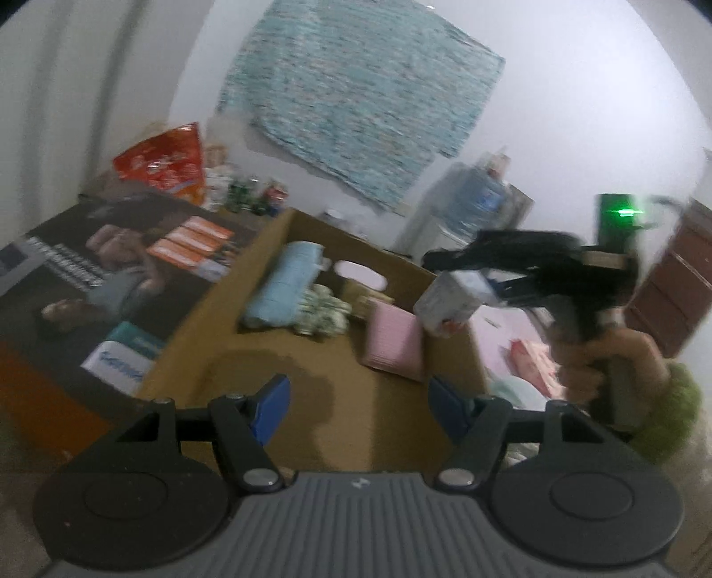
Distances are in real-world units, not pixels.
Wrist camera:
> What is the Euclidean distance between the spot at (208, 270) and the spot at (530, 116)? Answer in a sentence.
The 3D distance between the spot at (208, 270) and the spot at (530, 116) comes to 204.1 cm.
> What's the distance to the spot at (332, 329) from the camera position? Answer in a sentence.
The distance from the camera to the spot at (332, 329) comes out to 44.4 cm.
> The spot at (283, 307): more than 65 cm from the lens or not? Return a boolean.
False
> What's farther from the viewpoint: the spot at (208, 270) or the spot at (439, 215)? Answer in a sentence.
Checking the spot at (208, 270) against the spot at (439, 215), the farther from the camera turns out to be the spot at (439, 215).
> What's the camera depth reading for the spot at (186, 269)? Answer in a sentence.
From the look of it, the spot at (186, 269) is 50.3 cm from the camera.
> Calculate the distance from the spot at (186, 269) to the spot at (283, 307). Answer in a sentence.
The estimated distance from the spot at (283, 307) to the spot at (186, 269) is 23.1 cm.
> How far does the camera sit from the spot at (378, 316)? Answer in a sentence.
The camera is separated from the spot at (378, 316) by 47.8 cm.
